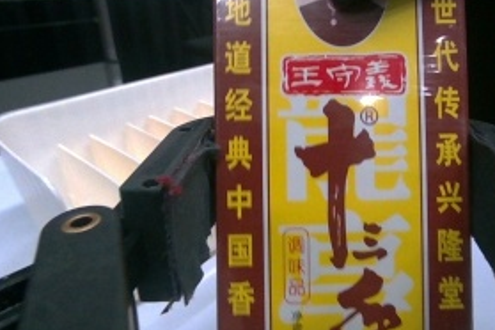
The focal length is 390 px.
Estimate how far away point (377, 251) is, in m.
0.083
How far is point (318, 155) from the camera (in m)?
0.083
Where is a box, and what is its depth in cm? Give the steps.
Position in the image: (341, 100)
Opposite edges: (217, 133), (465, 131)
Apparent size = √((465 - 217)² + (133 - 131)²) = 248 px
Real size ≈ 5.4 cm
Distance = focal length · real size / apparent size = 390 · 5.4 / 248 = 8.5 cm
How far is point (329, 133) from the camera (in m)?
0.083
